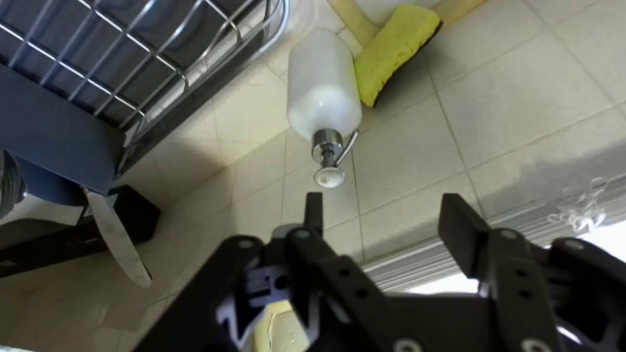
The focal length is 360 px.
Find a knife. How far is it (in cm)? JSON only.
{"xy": [117, 239], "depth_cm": 39.1}
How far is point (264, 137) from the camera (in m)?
0.553
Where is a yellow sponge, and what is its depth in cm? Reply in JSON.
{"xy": [393, 51], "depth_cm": 38.3}
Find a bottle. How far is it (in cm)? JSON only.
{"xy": [324, 83], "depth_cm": 33.7}
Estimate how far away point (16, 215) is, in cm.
66.9
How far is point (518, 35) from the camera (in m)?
0.344
